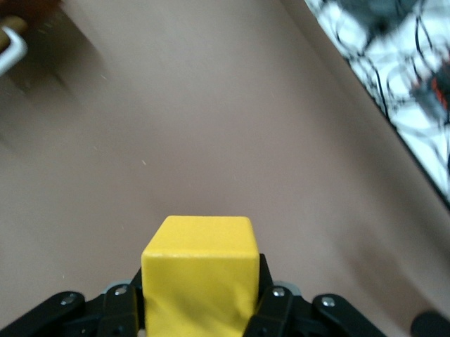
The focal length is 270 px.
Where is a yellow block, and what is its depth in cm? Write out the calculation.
Pixel: (200, 260)
Edge pixels: (142, 276), (258, 276)
Size in the image = 258 - 142 = 116 px
Real size ≈ 5.1 cm
Depth = focal length · real size / size in the image = 270 · 5.1 / 116 = 11.9 cm
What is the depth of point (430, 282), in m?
0.62
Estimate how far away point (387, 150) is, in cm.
58.9
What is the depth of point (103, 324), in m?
0.09
